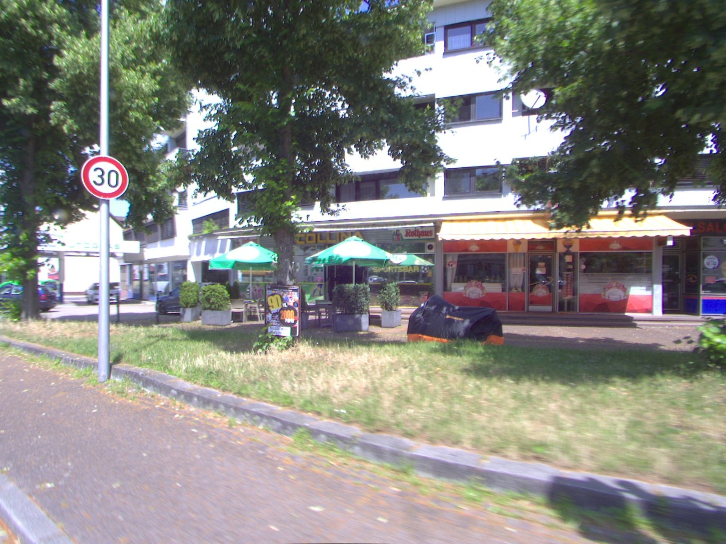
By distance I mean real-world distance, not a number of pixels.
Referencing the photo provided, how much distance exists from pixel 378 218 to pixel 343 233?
2.26 meters

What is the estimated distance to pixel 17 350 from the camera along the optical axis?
28.6 feet

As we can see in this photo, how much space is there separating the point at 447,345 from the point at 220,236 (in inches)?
593

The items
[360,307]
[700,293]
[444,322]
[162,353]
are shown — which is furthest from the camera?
[700,293]

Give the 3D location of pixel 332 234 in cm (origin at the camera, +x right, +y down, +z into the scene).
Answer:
(-133, -152, 1900)

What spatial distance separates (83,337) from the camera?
934 cm

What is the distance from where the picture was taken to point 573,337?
1213 cm

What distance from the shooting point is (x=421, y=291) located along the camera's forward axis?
17.6m

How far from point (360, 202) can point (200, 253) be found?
35.4 ft

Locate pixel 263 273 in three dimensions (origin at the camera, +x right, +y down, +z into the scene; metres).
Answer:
(-4.71, 0.07, 20.82)

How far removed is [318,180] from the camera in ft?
30.6

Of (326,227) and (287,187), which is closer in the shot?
(287,187)

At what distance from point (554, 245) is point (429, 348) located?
34.0 feet

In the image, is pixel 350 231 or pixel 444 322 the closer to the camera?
pixel 444 322

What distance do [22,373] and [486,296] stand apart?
46.6 feet

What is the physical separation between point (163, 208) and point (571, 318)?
14.1 metres

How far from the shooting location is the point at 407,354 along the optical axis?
7.49m

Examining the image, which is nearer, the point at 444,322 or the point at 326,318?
the point at 444,322

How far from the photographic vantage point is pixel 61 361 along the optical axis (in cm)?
748

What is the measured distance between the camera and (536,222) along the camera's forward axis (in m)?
15.0

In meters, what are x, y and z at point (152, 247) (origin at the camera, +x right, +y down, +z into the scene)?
(-14.91, -1.65, 30.67)

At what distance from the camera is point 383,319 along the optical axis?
46.1ft

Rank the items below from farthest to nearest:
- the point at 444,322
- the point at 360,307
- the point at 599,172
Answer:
1. the point at 360,307
2. the point at 444,322
3. the point at 599,172
